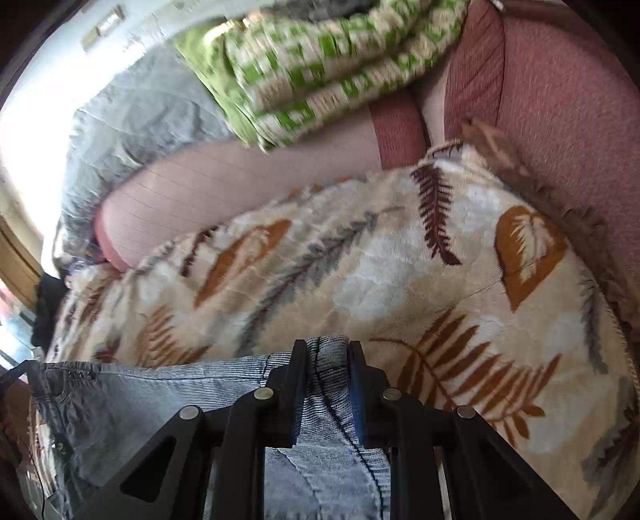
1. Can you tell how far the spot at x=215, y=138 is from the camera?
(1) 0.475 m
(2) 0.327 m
2
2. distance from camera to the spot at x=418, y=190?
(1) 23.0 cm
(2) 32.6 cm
2
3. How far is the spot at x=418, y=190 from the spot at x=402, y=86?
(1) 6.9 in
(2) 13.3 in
1
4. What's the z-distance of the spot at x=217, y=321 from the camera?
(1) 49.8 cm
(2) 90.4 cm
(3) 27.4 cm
3
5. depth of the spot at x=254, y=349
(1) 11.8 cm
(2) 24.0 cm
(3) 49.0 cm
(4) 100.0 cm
2
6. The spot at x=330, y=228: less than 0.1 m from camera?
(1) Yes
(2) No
2
